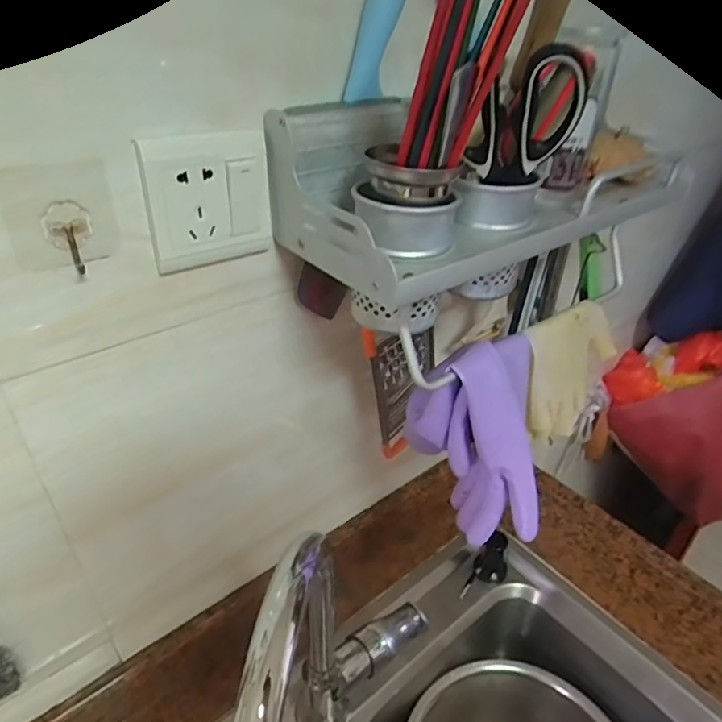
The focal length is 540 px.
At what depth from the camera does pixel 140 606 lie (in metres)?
0.534

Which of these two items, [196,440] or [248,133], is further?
[196,440]

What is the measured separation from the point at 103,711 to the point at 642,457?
1001 mm

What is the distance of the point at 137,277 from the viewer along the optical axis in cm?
36.5

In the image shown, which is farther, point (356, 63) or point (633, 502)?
point (633, 502)

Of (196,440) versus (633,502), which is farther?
(633,502)

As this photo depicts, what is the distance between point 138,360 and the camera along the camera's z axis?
0.413 meters

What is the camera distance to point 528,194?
427mm

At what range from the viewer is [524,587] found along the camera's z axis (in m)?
0.687

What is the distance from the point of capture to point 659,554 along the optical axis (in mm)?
709

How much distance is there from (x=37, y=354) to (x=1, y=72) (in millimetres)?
162

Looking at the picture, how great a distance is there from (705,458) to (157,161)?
41.89 inches

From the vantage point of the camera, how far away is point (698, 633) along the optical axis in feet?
2.083

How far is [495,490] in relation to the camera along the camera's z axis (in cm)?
43.8

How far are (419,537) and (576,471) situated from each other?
1.828 feet

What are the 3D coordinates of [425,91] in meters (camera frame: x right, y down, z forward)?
(0.037, -0.154, 0.310)

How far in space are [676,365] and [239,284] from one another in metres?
0.924

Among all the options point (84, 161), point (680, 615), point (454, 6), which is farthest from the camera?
point (680, 615)

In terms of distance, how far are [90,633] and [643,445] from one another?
0.982 meters

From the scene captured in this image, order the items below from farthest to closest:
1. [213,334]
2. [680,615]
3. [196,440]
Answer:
1. [680,615]
2. [196,440]
3. [213,334]

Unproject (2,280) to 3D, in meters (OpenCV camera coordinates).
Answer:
(-0.210, -0.047, 0.316)

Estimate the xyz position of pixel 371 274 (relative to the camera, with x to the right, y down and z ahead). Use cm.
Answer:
(0.6, -5.4, 33.6)

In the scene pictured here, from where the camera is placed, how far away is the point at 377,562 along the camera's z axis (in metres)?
0.693
